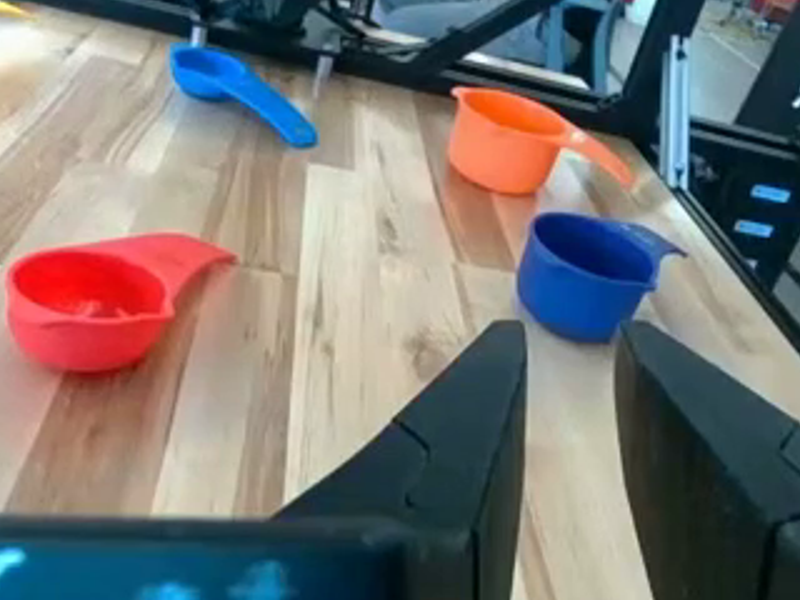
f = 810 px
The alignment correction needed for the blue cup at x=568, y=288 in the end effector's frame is 2.2 cm right and 12.5 cm down.
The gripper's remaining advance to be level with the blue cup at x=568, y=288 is 29.4 cm.
